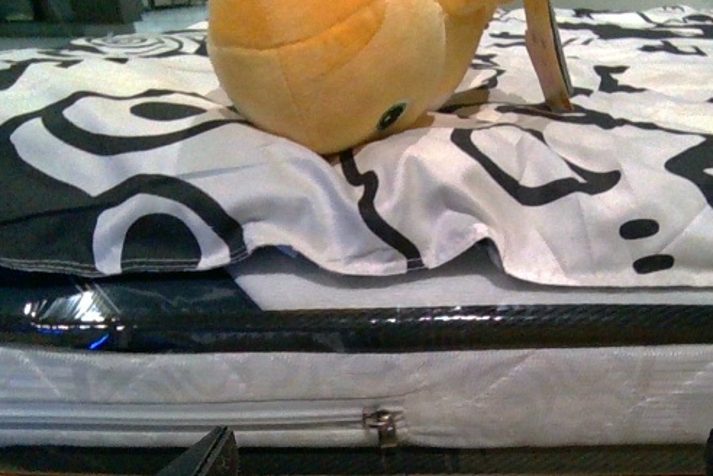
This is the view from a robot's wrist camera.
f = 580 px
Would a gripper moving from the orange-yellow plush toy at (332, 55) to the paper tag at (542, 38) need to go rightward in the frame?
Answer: yes
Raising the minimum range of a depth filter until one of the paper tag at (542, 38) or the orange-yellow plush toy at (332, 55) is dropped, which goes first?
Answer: the orange-yellow plush toy
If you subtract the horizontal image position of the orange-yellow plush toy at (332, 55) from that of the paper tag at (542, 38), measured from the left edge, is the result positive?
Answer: yes
